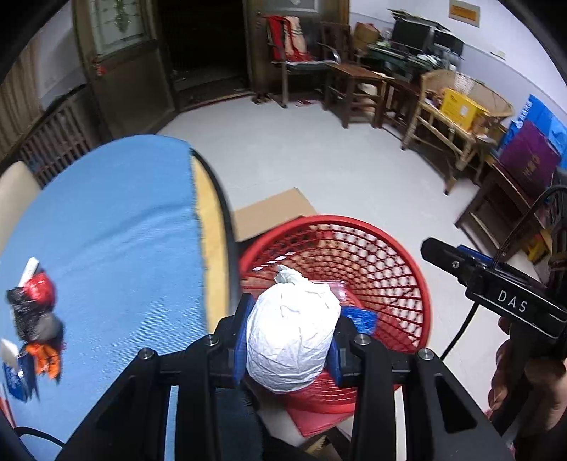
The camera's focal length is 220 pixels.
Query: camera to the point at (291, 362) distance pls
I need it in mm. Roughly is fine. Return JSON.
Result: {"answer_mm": 79}
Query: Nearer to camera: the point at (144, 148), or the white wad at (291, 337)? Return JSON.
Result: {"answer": "white wad at (291, 337)"}
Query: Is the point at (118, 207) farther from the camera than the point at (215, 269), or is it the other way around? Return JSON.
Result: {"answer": "point at (118, 207)"}
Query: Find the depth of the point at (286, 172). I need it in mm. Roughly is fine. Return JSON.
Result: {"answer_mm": 1245}
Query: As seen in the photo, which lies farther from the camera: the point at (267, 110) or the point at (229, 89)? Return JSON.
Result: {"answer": "point at (229, 89)"}
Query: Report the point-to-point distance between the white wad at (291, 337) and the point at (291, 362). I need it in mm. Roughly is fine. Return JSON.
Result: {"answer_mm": 11}
